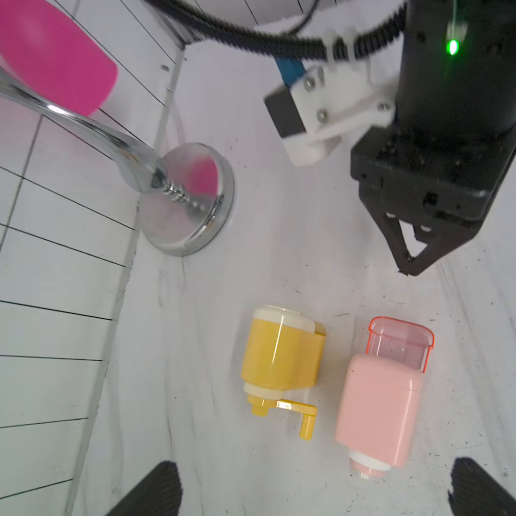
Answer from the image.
Is the yellow sharpener at (282, 359) on the gripper's right or left side?
=> left
How far ahead of your fingertips is the yellow sharpener at (282, 359), counting only the way the gripper faces?
=> 148 mm
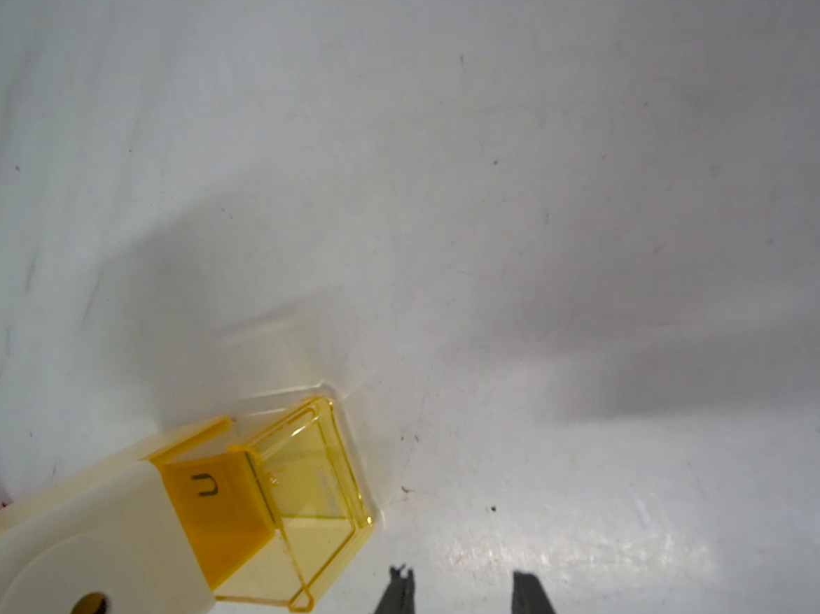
Is the yellow pencil sharpener at (47, 608) on the gripper's right or left side?
=> left
How far ahead of your fingertips is the yellow pencil sharpener at (47, 608), counting only the way the gripper faces?
=> 8 mm
